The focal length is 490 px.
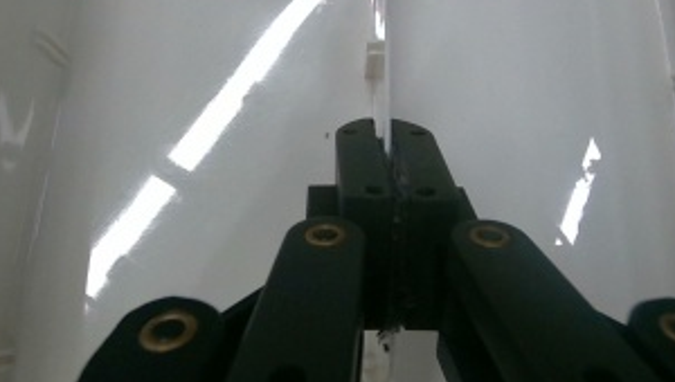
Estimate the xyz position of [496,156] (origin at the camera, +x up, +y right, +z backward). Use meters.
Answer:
(0.012, 0.056, -0.170)

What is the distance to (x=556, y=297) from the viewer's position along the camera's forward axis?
0.063m

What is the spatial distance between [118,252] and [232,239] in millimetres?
37

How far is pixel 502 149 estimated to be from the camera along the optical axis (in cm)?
17.0

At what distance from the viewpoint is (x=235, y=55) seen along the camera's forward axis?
0.175 meters

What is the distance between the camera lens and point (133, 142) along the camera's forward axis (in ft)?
0.549

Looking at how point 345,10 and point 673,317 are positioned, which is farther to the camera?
point 345,10

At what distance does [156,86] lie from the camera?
0.172 metres

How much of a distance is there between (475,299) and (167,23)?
0.512ft

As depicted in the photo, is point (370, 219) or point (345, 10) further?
point (345, 10)

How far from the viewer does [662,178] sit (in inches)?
6.66

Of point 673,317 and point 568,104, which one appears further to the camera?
point 568,104

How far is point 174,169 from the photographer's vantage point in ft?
0.545

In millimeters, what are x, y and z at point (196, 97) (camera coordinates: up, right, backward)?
(33, -50, -171)

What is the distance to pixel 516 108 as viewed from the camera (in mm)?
173

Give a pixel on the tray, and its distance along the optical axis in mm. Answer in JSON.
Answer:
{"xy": [210, 68], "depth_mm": 173}

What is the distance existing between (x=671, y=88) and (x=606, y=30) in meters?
0.032
